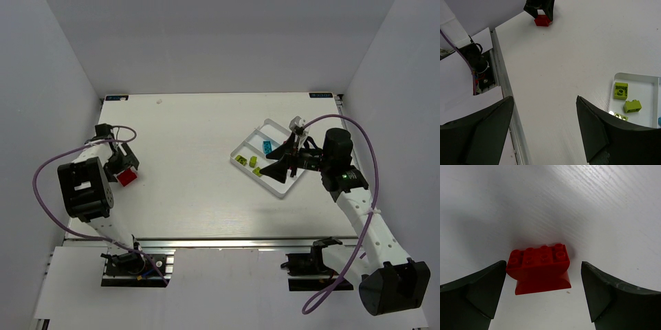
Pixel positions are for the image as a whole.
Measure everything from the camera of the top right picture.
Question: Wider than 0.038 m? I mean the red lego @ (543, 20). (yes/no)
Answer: yes

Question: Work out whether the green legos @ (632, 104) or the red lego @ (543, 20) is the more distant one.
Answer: red lego

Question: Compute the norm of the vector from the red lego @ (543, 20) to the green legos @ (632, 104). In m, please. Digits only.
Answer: 0.483

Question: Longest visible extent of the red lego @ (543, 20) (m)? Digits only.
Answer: 0.071

